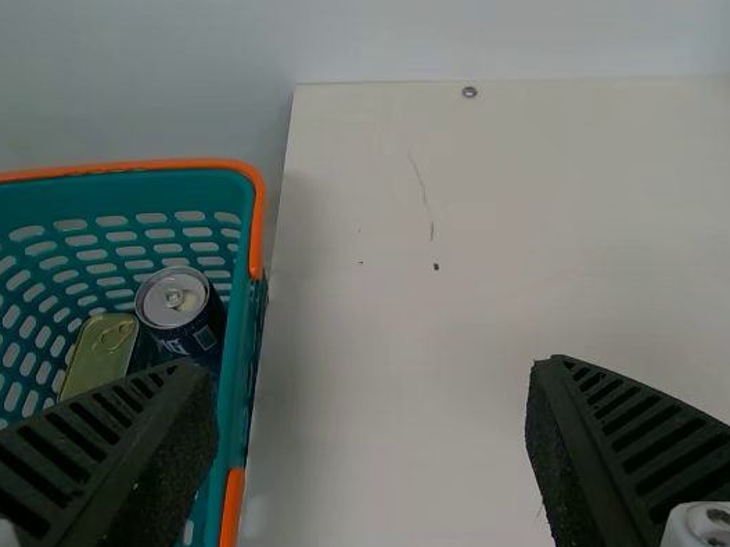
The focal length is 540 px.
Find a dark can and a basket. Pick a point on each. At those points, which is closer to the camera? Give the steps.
Dark can: at (177, 303), depth: about 39.2 cm
Basket: at (64, 243), depth: about 46.9 cm
Compare the depths: 39.2 < 46.9
Answer: dark can
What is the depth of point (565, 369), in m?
0.114
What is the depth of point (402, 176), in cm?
46.6
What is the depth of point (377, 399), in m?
0.366
